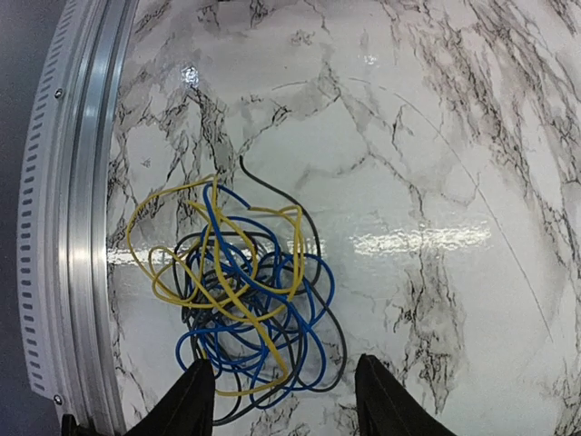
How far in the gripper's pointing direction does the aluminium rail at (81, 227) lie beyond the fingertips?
about 118 mm
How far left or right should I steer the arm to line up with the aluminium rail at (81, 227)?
153 mm to the left
